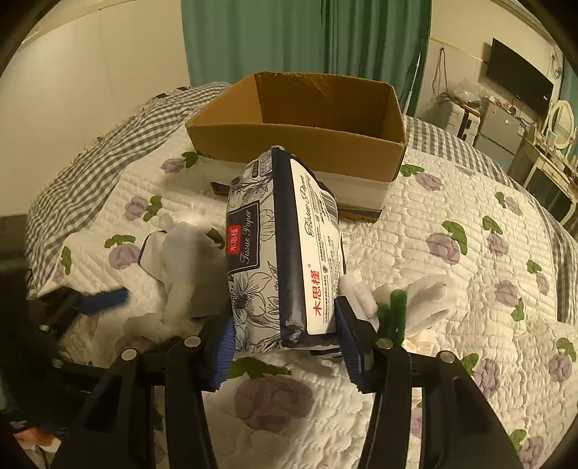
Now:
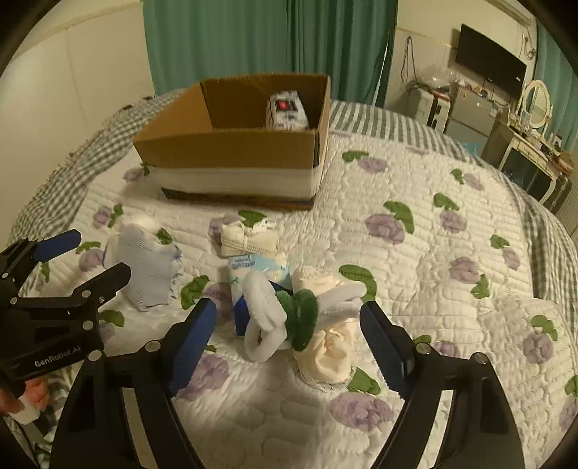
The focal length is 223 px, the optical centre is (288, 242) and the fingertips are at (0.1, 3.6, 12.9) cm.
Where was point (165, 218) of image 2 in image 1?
[215, 218]
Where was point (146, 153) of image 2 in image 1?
[201, 141]
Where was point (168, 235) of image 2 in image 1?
[220, 237]
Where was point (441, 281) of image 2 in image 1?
[489, 303]
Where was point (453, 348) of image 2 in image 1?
[494, 366]
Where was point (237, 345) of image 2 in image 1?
[312, 365]
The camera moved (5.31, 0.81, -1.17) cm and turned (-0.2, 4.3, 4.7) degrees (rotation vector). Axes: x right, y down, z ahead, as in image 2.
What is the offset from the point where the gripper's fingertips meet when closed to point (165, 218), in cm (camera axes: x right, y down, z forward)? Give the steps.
In image 1: (215, 218)
Lens distortion: too large to triangulate
Depth by eye ≈ 25.6 cm
Right of the camera ≈ -15.9 cm
Down from the camera ≈ -3.0 cm
Offset = (right, down, depth) - fingertips = (-15.9, -3.0, 25.6) - (0.1, 3.6, 12.9) = (-16.0, -6.6, 12.7) cm
Between the fingers? no
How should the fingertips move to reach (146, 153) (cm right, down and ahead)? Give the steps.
In image 1: (201, 141)
Lens distortion: too large to triangulate
Depth by eye ≈ 20.6 cm
Right of the camera ≈ -16.5 cm
Down from the camera ≈ -10.3 cm
Offset = (right, down, depth) - fingertips = (-16.5, -10.3, 20.6) - (0.1, 3.6, 12.9) = (-16.6, -13.9, 7.7) cm
Between the fingers? no
